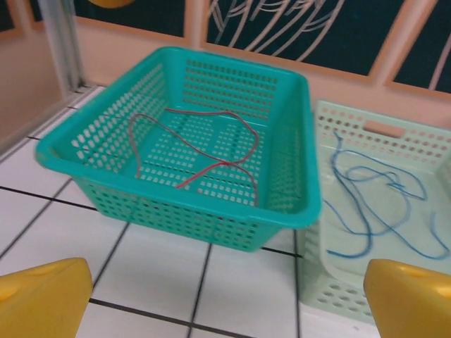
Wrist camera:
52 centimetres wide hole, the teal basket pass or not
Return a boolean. true
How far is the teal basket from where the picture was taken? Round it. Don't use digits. twenty-two centimetres
